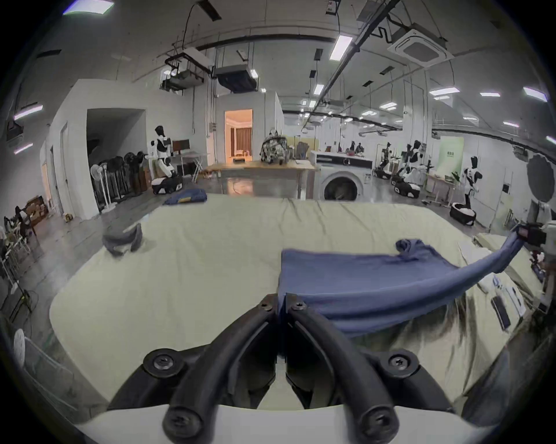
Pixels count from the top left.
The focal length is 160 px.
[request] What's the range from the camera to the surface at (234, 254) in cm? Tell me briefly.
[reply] Somewhere near 51.1 cm.
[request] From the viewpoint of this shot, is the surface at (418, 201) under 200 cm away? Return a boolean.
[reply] false
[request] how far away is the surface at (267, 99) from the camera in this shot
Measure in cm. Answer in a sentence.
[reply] It's roughly 505.5 cm from the lens.
